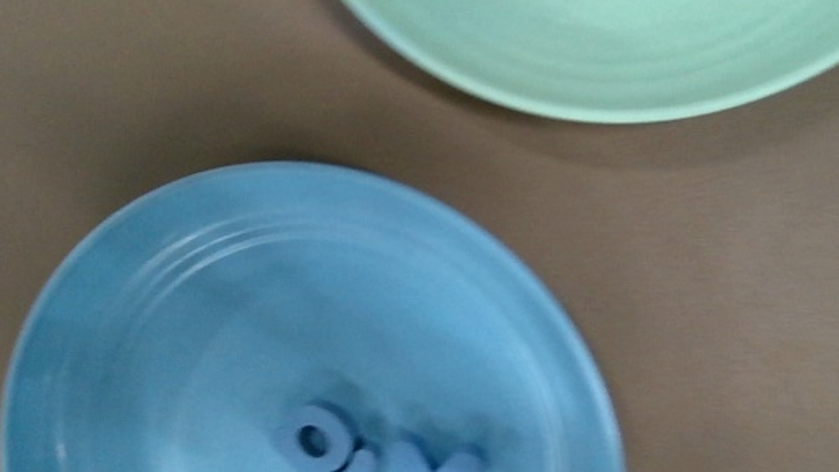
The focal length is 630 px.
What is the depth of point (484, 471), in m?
0.209
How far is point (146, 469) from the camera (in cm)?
22.5
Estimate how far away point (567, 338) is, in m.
0.180
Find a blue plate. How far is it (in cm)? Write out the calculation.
Pixel: (130, 339)
Edges: (0, 437), (619, 437)
Apparent size = 619 - 0 = 619 px
Real size ≈ 19.8 cm
Distance from the camera = focal length * real size / apparent size = 630 * 19.8 / 619 = 20.2 cm
